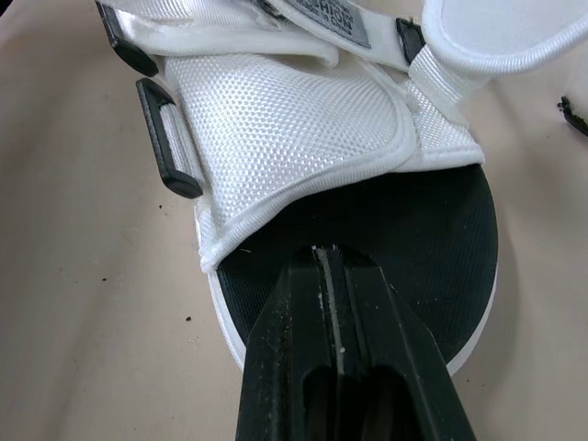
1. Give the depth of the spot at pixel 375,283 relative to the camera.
Maybe 7.0cm.
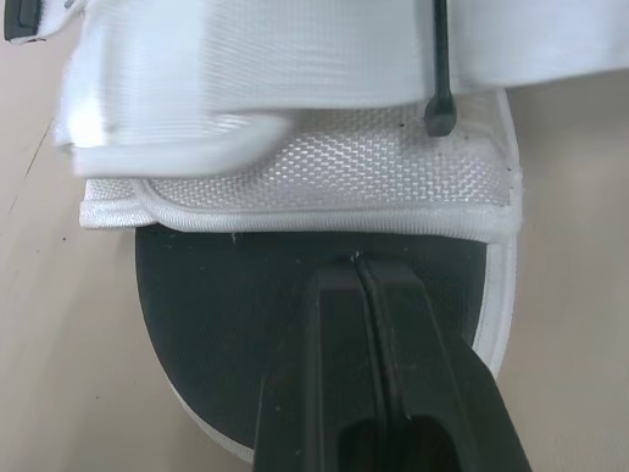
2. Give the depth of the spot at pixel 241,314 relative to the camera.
Maybe 10.4cm.
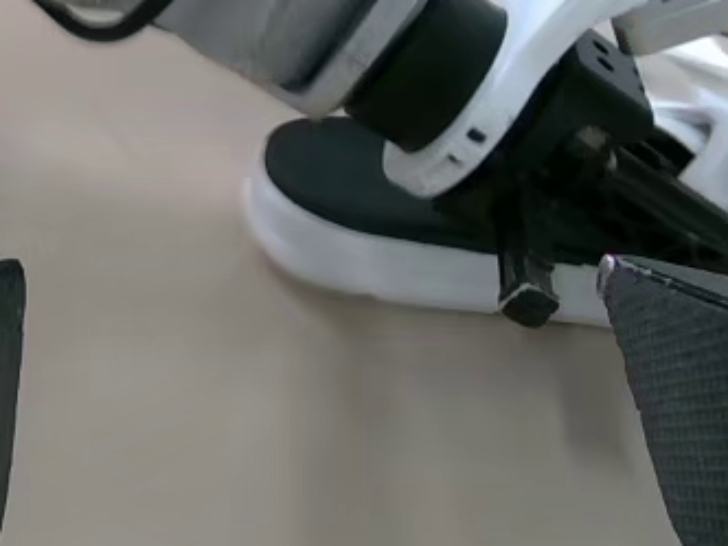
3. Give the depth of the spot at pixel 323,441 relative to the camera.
Maybe 26.4cm.
